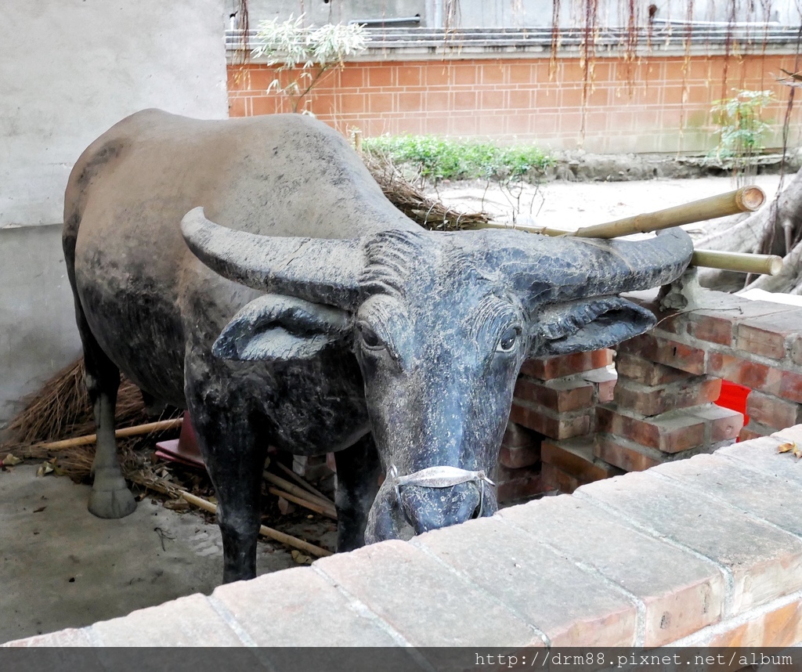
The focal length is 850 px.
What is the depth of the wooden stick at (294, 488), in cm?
389.3
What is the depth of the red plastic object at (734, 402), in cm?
351.8
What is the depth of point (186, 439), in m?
4.160
